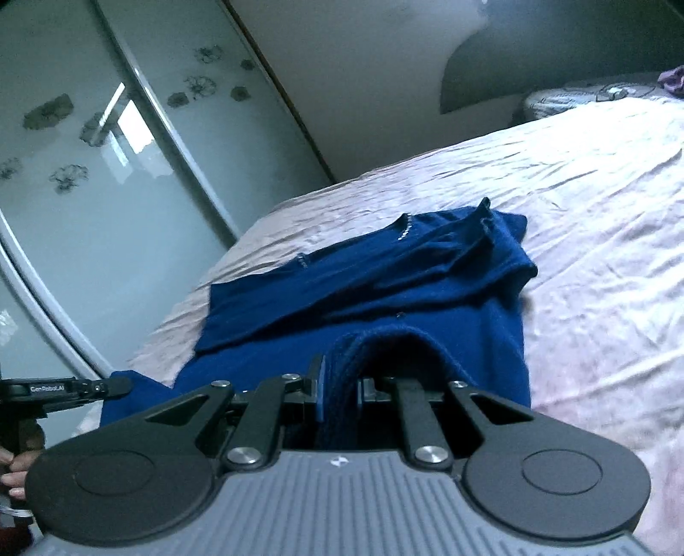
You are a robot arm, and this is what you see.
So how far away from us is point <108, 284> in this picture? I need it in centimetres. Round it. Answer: Close to 81 centimetres.
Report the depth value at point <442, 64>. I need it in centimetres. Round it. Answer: Roughly 114 centimetres from the viewpoint.
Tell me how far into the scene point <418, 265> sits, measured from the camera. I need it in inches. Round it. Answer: 12 inches from the camera.
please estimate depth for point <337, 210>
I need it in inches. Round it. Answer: I'd estimate 26 inches.
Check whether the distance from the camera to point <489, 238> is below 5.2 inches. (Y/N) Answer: N
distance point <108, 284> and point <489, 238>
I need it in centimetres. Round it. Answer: Just about 102 centimetres.
